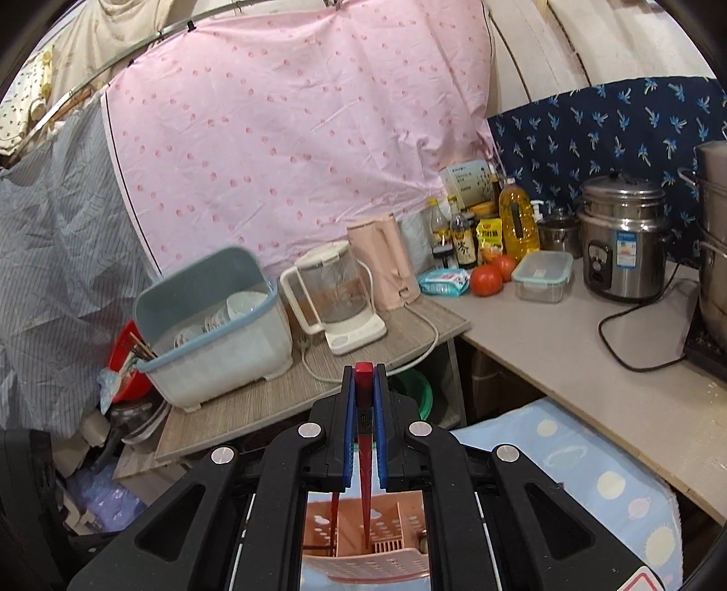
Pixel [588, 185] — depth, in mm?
Its depth is about 438 mm.

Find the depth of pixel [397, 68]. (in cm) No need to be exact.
It's roughly 72 cm from the lens.

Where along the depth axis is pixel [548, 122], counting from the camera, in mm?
It's about 629 mm away.

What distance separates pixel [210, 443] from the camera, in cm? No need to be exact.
Approximately 48 cm.

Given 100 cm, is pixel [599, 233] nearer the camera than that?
Yes

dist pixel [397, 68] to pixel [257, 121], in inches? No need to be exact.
They're about 20 in apart.

